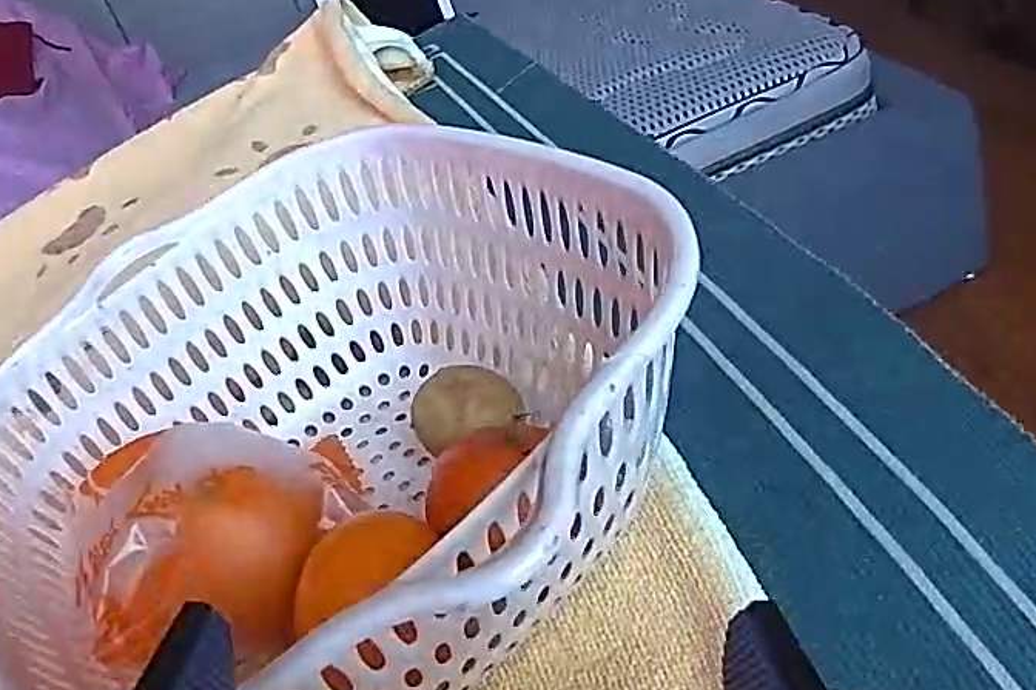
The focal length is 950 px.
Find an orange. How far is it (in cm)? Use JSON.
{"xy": [356, 556], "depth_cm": 18.6}
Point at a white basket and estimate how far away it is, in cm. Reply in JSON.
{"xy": [383, 257], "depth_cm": 28.4}
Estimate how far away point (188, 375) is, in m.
0.273
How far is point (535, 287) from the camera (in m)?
0.243
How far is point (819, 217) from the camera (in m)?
1.179
